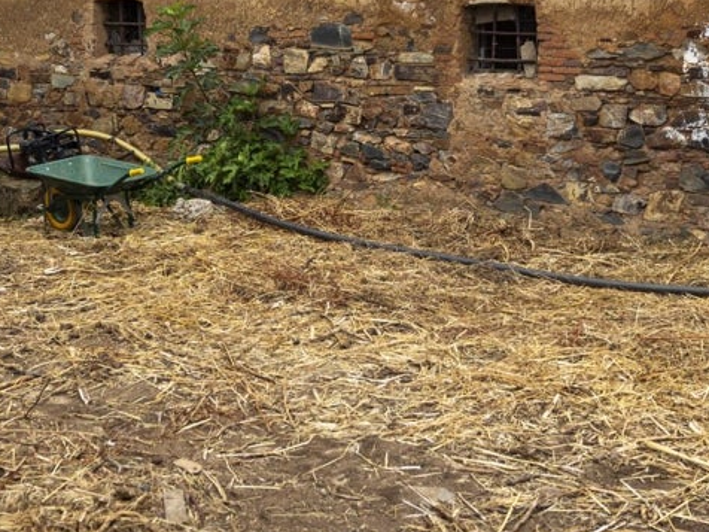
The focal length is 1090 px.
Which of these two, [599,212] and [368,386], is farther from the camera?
[599,212]

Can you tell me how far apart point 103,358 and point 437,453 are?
2085 millimetres

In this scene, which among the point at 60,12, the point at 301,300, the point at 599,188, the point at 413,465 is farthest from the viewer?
the point at 60,12

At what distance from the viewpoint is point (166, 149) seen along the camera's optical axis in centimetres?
1051

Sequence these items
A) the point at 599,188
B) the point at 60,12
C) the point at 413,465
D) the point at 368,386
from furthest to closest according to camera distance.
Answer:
the point at 60,12 → the point at 599,188 → the point at 368,386 → the point at 413,465

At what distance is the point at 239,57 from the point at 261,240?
2.27 metres

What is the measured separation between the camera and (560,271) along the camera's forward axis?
780cm

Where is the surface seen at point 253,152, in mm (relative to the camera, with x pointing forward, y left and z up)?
(9850, 918, 1031)

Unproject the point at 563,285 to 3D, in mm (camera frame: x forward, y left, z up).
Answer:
(7624, -1414, -114)

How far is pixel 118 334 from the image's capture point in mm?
6500

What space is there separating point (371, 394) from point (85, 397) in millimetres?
1439

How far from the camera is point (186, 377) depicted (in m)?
5.85

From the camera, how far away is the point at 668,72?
8.13 metres

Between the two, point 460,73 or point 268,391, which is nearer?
point 268,391

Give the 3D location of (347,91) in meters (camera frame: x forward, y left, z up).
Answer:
(9.58, 0.06, 1.55)

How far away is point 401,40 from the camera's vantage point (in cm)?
920

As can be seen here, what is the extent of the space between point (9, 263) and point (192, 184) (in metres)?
2.27

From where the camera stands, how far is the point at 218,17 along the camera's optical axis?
10.1 metres

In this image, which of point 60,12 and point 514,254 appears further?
point 60,12

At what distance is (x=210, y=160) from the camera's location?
32.1ft

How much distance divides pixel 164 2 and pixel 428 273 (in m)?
4.30

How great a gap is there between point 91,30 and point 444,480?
296 inches

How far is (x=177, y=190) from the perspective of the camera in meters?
9.79
